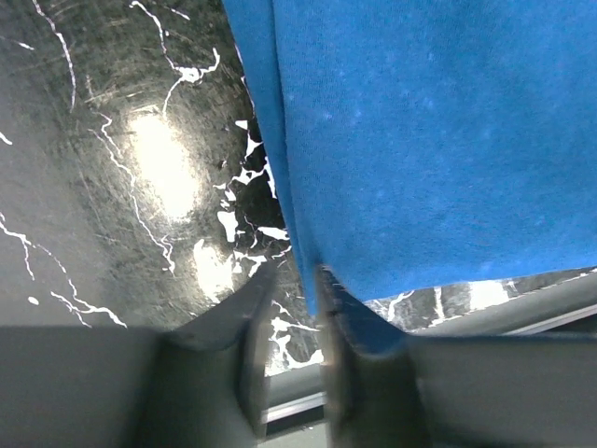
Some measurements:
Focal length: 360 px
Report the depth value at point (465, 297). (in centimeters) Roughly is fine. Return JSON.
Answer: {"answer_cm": 19}
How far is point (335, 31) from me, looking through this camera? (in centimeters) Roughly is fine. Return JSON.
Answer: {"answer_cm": 12}
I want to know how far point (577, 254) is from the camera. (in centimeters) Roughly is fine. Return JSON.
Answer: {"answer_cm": 16}
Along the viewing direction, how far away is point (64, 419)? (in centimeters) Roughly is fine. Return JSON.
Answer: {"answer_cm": 3}
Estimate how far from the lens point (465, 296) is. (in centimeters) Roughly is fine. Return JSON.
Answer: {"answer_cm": 19}
